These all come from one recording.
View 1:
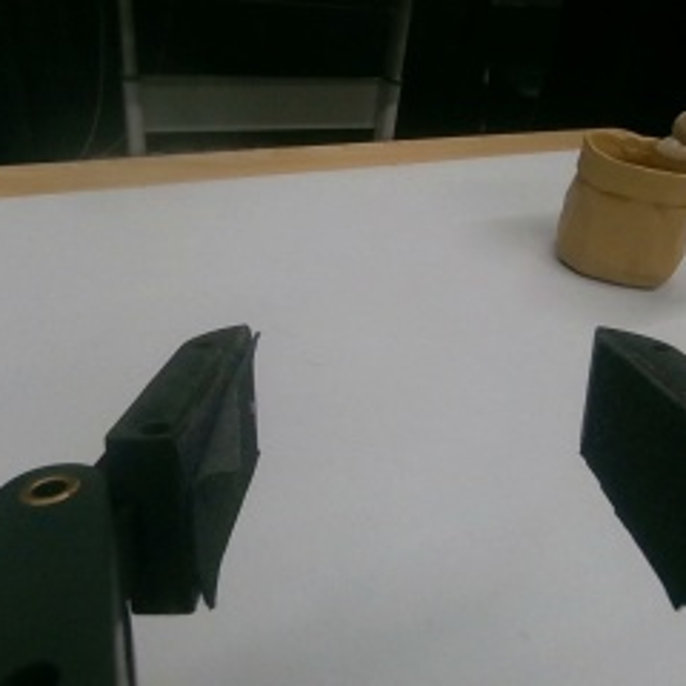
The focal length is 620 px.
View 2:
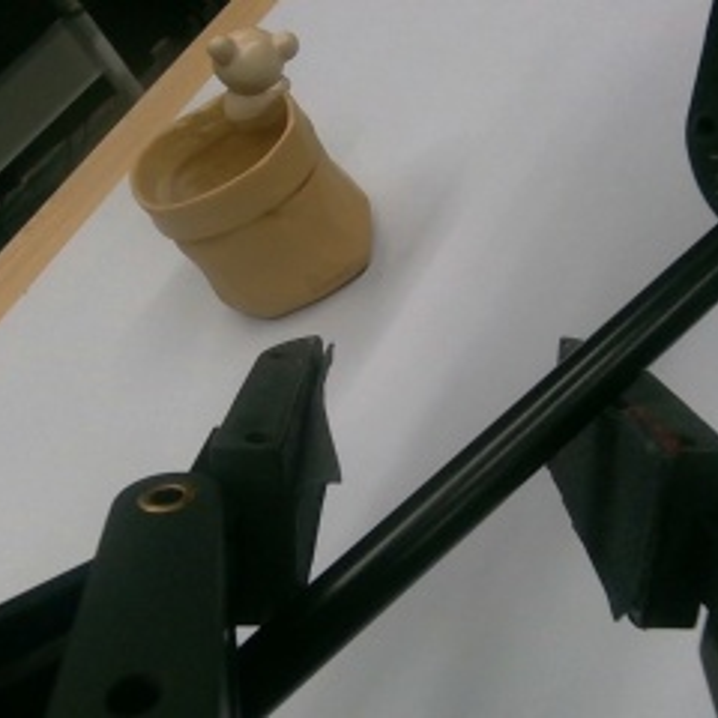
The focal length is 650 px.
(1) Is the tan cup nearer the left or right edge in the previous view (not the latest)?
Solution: right
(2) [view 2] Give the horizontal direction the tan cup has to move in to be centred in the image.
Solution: right
